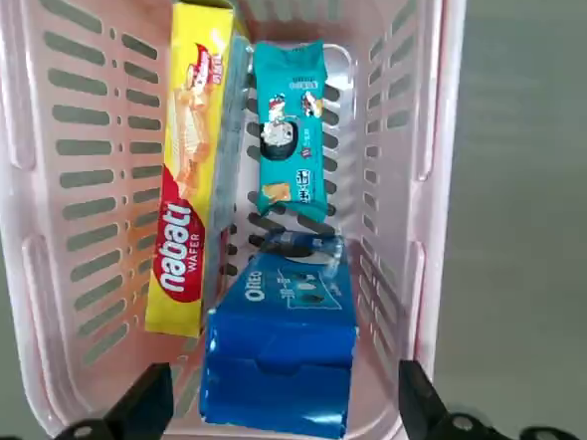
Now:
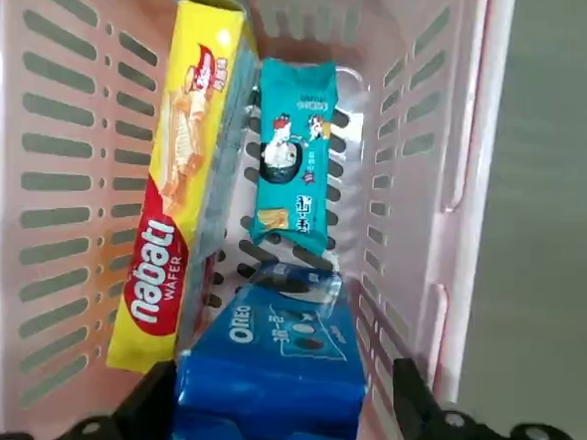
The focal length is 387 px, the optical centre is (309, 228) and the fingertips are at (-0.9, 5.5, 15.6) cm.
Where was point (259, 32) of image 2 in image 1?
[248, 18]
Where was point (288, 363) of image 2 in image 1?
[294, 314]
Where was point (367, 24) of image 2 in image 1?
[349, 1]
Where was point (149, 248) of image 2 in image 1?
[171, 228]
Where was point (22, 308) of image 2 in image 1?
[73, 287]
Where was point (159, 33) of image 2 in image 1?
[156, 26]
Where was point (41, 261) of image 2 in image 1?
[82, 247]
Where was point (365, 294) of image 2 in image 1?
[364, 253]
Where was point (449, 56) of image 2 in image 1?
[416, 42]
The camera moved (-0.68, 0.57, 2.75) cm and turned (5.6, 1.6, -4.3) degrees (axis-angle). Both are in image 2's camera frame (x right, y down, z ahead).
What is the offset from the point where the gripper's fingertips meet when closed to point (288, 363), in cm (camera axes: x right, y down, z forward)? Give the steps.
In image 1: (294, 314)
Lens distortion: small
Corrected for the turn = (294, 314) rotated by (-5.6, -1.6, 4.3) degrees = (275, 353)
Parallax in x = 275 - 288 = -13 px
Pixels from centre = 275 - 309 = -34 px
Depth = (focal length * move right - pixels from centre * move ahead) / parallax = (387 * (-0.68) - (-34) * 2.75) / (-13) = (-263.16 - (-93.5)) / (-13) = -169.66 / (-13) = 13.1 cm
Right of the camera = (x - centre x) * depth / focal length = (288 - 309) * 13.1 / 387 = -0.7 cm
Down from the camera = (y - centre y) * depth / focal length = (363 - 228) * 13.1 / 387 = 4.6 cm
Offset = (right, down, depth) - fingertips = (-0.7, 4.6, 13.1) - (-0.9, 5.5, 15.6) = (0.2, -0.9, -2.5) cm
Between the fingers? maybe
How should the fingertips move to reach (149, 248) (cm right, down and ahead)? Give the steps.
In image 1: (171, 228)
Lens distortion: small
Corrected for the turn = (171, 228) rotated by (-5.6, -1.6, 4.3) degrees = (157, 255)
Parallax in x = 157 - 149 = 8 px, too small to triangulate
Depth ~ 19.7 cm
Right of the camera = (x - centre x) * depth / focal length = (149 - 309) * 19.7 / 387 = -8.1 cm
Down from the camera = (y - centre y) * depth / focal length = (248 - 228) * 19.7 / 387 = 1.0 cm
Offset = (right, down, depth) - fingertips = (-8.1, 1.0, 19.7) - (-0.9, 5.5, 15.6) = (-7.2, -4.5, 4.1) cm
Between the fingers? no
